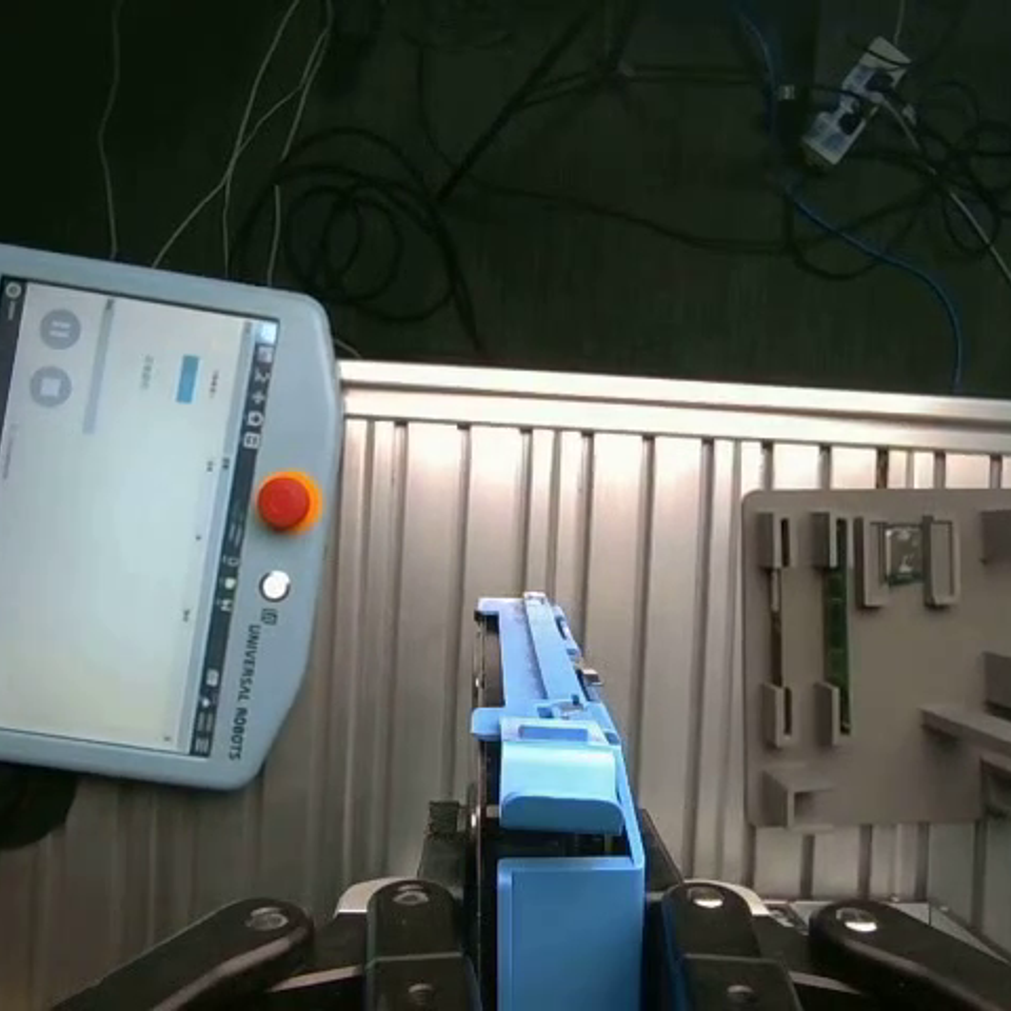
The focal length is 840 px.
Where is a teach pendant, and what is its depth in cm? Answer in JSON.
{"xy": [114, 529], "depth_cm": 48.6}
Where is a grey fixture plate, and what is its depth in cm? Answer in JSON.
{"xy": [913, 656], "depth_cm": 53.9}
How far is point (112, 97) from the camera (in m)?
1.333
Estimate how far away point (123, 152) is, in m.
1.333
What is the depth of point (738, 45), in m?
1.375
